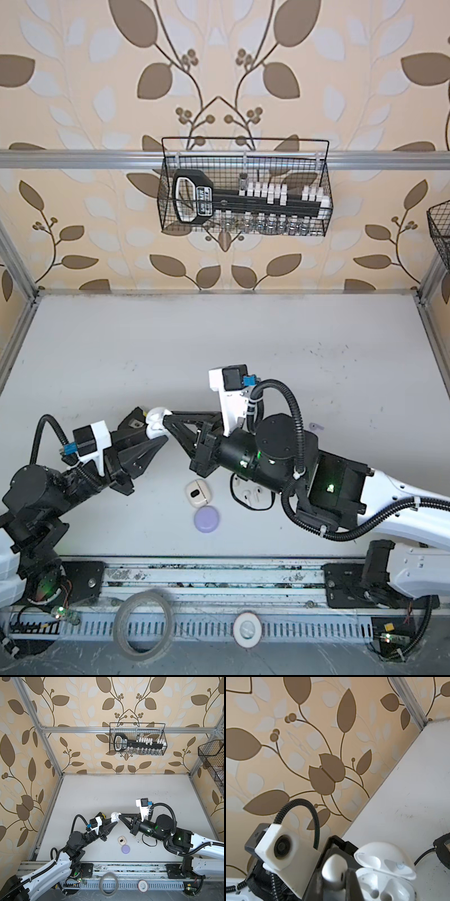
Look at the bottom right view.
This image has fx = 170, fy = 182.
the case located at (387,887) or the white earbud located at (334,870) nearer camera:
white earbud
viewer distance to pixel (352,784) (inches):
29.0
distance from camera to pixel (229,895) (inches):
13.2
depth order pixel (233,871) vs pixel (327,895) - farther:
pixel (233,871)
